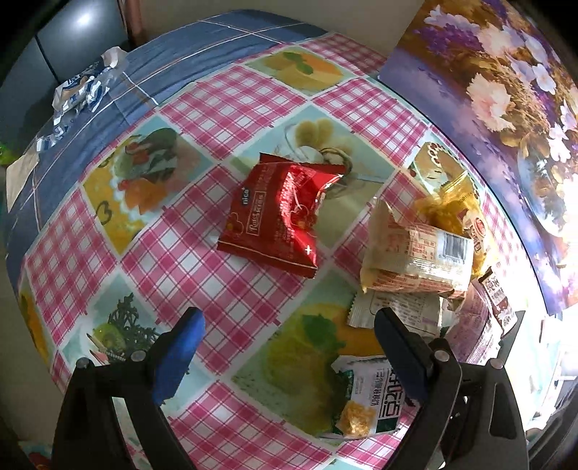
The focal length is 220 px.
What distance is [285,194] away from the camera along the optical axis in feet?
0.437

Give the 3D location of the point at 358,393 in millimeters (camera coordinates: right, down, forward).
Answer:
(47, 97, 119)

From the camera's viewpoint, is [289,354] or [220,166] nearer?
[289,354]

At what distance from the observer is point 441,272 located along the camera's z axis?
0.387ft

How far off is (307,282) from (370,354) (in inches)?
3.05

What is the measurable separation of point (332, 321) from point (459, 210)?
14.2 cm

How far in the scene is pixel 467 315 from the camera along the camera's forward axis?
11.9 centimetres

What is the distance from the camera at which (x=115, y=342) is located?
5.04 inches

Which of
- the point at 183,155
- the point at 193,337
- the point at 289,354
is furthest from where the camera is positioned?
the point at 183,155

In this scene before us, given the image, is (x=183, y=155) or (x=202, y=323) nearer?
(x=202, y=323)

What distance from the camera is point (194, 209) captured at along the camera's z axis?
16.3cm

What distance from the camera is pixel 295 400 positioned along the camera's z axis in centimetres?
13.7

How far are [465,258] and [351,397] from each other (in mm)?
123

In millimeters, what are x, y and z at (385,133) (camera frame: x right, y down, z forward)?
(110, -129, 208)

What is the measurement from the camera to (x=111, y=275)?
0.141m

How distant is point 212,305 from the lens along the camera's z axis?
148 mm

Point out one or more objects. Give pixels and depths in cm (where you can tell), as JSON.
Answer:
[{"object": "red packet", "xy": [281, 213], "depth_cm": 12.9}, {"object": "beige packet", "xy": [415, 253], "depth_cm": 11.9}, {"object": "crumpled blue-white wrapper", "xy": [79, 91]}]

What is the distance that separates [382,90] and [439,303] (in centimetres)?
27.9
